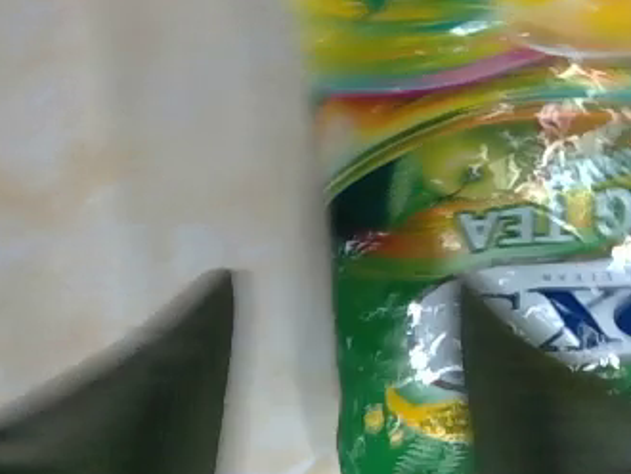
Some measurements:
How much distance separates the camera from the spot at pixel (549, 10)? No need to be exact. roughly 7in
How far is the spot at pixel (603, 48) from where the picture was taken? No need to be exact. roughly 7in
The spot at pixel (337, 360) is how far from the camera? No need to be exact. roughly 8in
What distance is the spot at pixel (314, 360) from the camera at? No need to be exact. roughly 8in
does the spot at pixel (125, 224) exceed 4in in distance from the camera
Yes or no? yes
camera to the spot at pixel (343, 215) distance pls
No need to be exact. roughly 7in
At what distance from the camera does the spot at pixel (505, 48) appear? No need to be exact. roughly 7in
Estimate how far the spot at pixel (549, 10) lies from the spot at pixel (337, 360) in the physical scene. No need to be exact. roughly 4in
